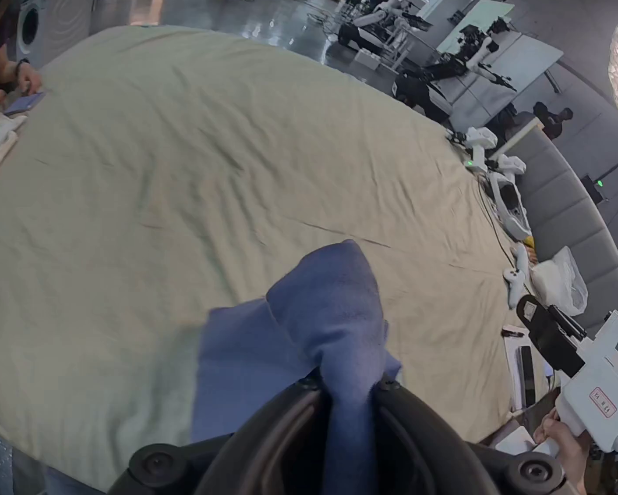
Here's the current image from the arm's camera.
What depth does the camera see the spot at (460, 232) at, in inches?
Measured from the camera, the spot at (460, 232) is 21.5 inches away.
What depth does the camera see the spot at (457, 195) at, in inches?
Measured from the camera, the spot at (457, 195) is 25.4 inches away.
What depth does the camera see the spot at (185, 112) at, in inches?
Measured from the camera, the spot at (185, 112) is 15.5 inches away.
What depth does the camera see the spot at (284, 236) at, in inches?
Measured from the camera, the spot at (284, 236) is 13.5 inches away.
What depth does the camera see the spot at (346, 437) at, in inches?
Measured from the camera, the spot at (346, 437) is 2.8 inches away.
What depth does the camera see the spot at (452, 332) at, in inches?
Measured from the camera, the spot at (452, 332) is 14.7 inches away.
